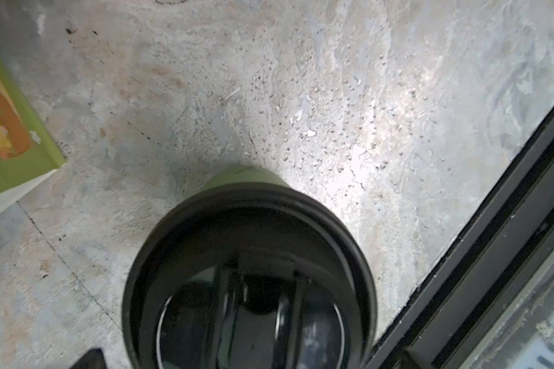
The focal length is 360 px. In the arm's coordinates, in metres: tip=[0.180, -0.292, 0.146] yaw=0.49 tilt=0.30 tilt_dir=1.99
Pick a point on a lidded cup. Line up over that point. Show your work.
Lidded cup: at (249, 319)
Spot straight below the gripper: (250, 342)
Gap right in the image ≈ 0.000 m
Gap up in the image ≈ 0.007 m
Image right, in the arm's axes = (cos(yaw), sin(yaw)) = (cos(0.49), sin(0.49)) = (0.882, 0.471)
Image up, in the arm's axes = (-sin(yaw), cos(yaw)) = (-0.471, 0.882)
Move = gap right * image right + gap up * image up = 0.000 * (0.882, 0.471) + 0.007 * (-0.471, 0.882) = (-0.003, 0.006) m
New position = tip + move = (0.180, -0.292) + (-0.003, 0.006) = (0.177, -0.286) m
Distance to move = sqrt((-0.003)^2 + 0.006^2) = 0.007 m
Lined up before the move (within 0.02 m)? 0.007 < 0.02, so yes
